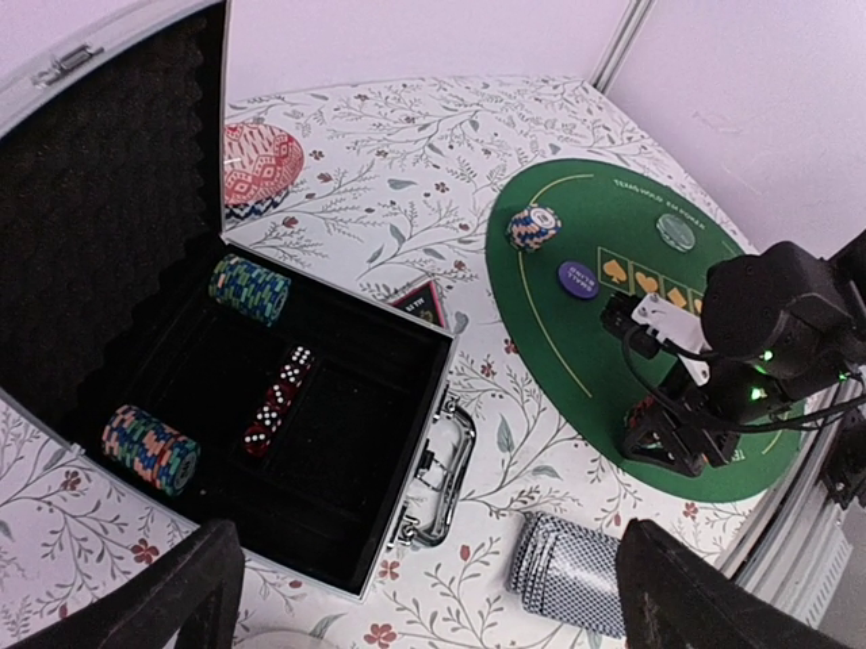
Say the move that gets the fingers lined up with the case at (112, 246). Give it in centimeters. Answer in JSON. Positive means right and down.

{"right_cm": -17.8, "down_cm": -3.1}

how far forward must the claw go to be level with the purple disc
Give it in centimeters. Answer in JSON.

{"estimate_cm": 36.5}

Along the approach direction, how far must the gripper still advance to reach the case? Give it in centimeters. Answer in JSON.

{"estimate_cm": 14.8}

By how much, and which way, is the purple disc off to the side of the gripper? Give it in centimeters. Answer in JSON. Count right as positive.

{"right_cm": 15.1}

